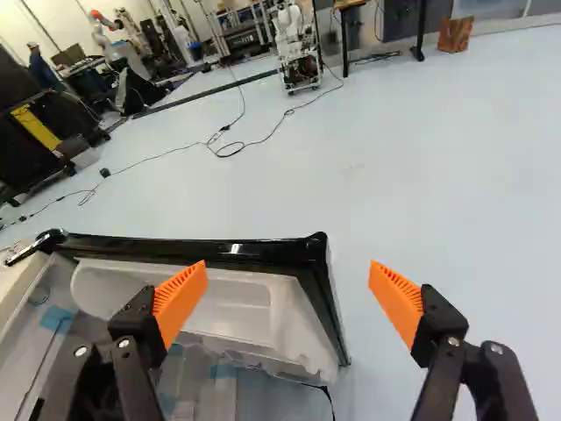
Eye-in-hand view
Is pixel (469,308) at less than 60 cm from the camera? no
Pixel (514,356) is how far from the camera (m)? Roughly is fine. Depth: 0.10 m.
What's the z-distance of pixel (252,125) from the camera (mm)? 2514 mm or so.
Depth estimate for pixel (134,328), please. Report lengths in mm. 107 mm or so.
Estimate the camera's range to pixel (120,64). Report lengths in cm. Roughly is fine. Close to 443 cm.
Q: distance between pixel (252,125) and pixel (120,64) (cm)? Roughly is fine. Around 438 cm, point to point.
